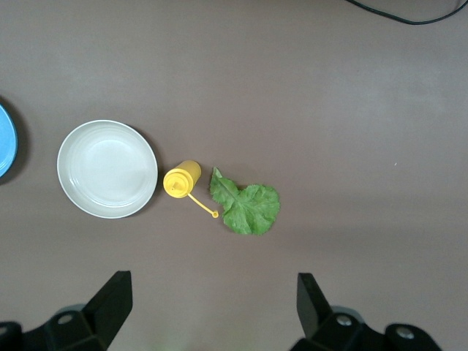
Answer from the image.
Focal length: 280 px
The planar move that aligns the end effector with the yellow squeeze bottle is 0.073 metres to the left and 0.019 metres up.
The green lettuce leaf lies at roughly 0.582 metres from the camera.
The green lettuce leaf lies to the gripper's right.
Counting only the direction the gripper points, the yellow squeeze bottle is ahead of the jaw tips by 0.275 metres.
